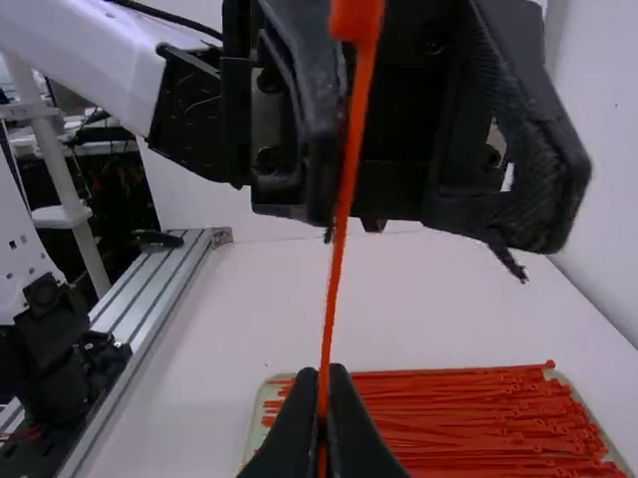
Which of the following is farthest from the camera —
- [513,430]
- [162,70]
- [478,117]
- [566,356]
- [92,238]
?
[92,238]

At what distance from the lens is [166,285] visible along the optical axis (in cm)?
66.4

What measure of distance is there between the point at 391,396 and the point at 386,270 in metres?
0.291

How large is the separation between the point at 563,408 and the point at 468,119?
445 millimetres

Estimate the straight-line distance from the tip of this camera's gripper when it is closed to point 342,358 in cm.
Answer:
45.2

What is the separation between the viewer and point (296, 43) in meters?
0.068

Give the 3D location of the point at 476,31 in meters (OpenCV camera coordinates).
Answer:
(0.037, -0.051, 0.093)

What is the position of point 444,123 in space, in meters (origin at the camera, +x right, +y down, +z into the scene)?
(0.036, -0.035, 0.114)

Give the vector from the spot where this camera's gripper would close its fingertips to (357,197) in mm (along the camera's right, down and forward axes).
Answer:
(12, -50, 36)

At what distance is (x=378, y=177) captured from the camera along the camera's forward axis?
12.8 cm

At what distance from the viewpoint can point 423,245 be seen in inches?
31.17

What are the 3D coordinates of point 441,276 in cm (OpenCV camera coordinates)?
(21.2, 5.8, 68.8)

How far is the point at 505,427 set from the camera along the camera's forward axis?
411 mm

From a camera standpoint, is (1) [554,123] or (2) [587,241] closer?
(1) [554,123]

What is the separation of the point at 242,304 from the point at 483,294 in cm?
39.7

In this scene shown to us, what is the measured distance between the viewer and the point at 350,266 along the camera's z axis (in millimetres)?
741

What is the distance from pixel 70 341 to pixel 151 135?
279 millimetres

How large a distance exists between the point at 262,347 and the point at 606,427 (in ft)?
1.374

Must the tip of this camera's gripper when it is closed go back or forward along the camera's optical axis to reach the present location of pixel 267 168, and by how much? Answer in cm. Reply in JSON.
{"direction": "forward", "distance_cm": 2.3}

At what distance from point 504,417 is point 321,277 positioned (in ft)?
1.232

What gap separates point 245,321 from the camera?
617mm

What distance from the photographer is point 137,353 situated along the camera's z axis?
1.710 ft

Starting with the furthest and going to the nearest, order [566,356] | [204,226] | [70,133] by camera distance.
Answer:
[70,133]
[204,226]
[566,356]

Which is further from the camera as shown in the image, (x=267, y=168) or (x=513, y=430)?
(x=513, y=430)

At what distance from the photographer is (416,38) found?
111mm

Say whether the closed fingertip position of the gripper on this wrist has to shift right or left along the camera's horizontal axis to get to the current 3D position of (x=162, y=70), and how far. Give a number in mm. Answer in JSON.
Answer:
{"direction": "left", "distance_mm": 81}
